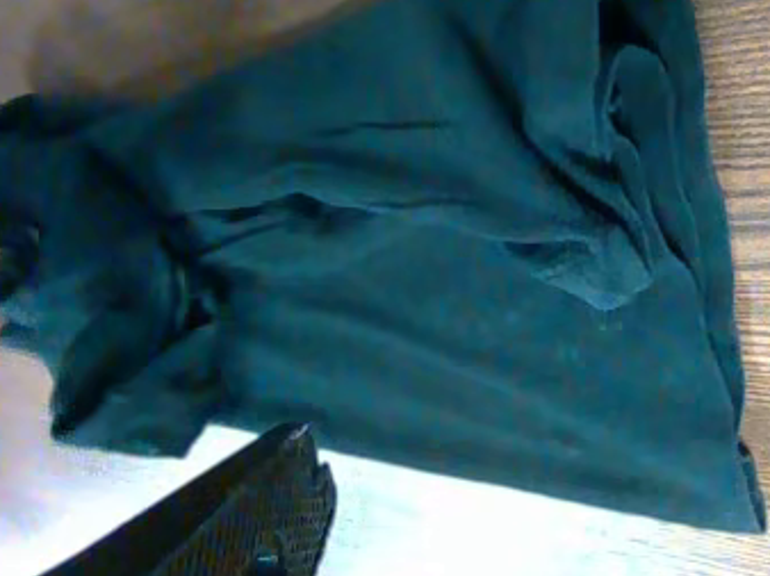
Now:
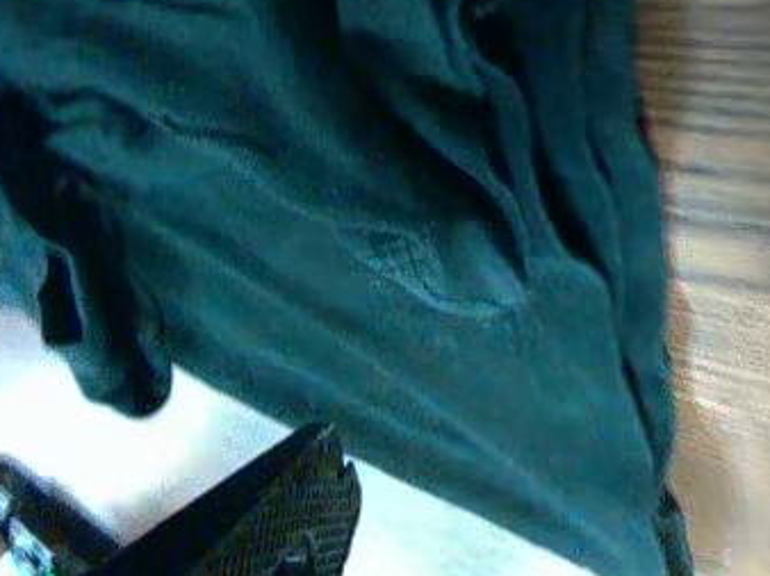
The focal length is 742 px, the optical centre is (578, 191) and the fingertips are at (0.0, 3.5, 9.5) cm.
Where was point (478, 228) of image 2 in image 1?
[623, 235]
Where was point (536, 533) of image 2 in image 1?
[637, 505]
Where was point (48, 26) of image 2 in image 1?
[268, 158]
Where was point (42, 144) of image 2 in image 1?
[195, 262]
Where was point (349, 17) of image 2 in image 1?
[536, 117]
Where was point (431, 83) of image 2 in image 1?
[580, 154]
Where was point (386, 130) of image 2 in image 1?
[557, 183]
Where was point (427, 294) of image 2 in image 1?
[584, 288]
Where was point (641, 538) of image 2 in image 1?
[730, 469]
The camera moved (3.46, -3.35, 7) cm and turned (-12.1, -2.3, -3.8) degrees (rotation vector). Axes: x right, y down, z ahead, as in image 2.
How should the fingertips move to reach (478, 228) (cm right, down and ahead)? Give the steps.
In image 1: (623, 235)
Lens distortion: small
Corrected for the turn = (623, 235) rotated by (12.1, 2.3, 3.8) degrees = (656, 81)
Shift in x = 656 - 478 = 178 px
Pixels from centre = 656 - 578 = 78 px
Depth = (focal length * move right - pixels from centre * move ahead) / shift = (742 * 3.46 - 78 * 7) / 178 = (2567.32 - 546) / 178 = 2021.32 / 178 = 11.4 cm
Right of the camera = (x - centre x) * depth / focal length = (478 - 578) * 11.4 / 742 = -1.5 cm
Down from the camera = (y - centre y) * depth / focal length = (228 - 191) * 11.4 / 742 = 0.6 cm
Offset = (right, down, depth) - fingertips = (-1.5, 0.6, 11.4) - (0.0, 3.5, 9.5) = (-1.5, -2.9, 1.9) cm
Between the fingers? no
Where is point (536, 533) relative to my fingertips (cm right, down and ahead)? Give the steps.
In image 1: (637, 505)
Lens distortion: small
Corrected for the turn = (637, 505) rotated by (12.1, 2.3, 3.8) degrees = (648, 338)
Shift in y = 338 - 533 = -195 px
Pixels from centre = 338 - 191 = 147 px
Depth = (focal length * move down - pixels from centre * move ahead) / shift = (742 * (-3.35) - 147 * 7) / (-195) = (-2485.7 - 1029) / (-195) = -3514.7 / (-195) = 18.0 cm
Right of the camera = (x - centre x) * depth / focal length = (536 - 578) * 18.0 / 742 = -1.0 cm
Down from the camera = (y - centre y) * depth / focal length = (533 - 191) * 18.0 / 742 = 8.3 cm
Offset = (right, down, depth) - fingertips = (-1.0, 8.3, 18.0) - (0.0, 3.5, 9.5) = (-1.0, 4.8, 8.5) cm
Between the fingers? no
